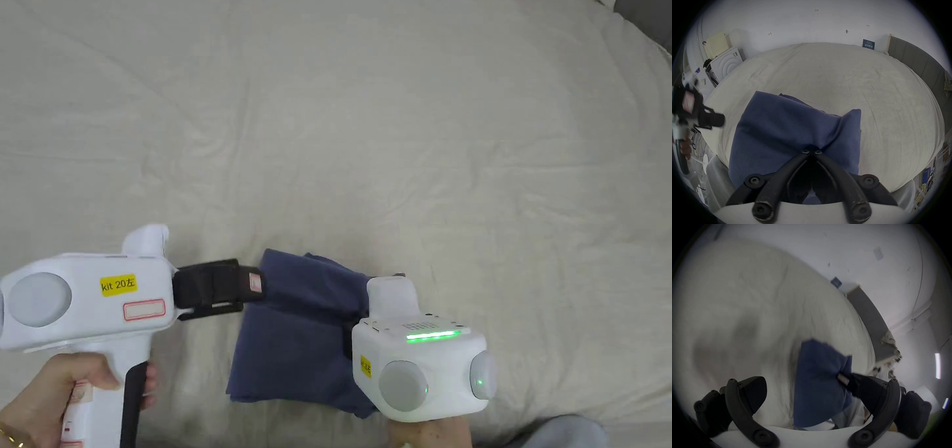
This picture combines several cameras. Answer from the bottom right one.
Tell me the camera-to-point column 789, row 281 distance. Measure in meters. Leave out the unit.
0.242
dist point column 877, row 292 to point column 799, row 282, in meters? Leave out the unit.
1.820
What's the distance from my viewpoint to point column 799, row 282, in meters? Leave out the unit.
0.289
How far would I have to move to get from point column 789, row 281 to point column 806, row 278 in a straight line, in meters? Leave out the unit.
0.162
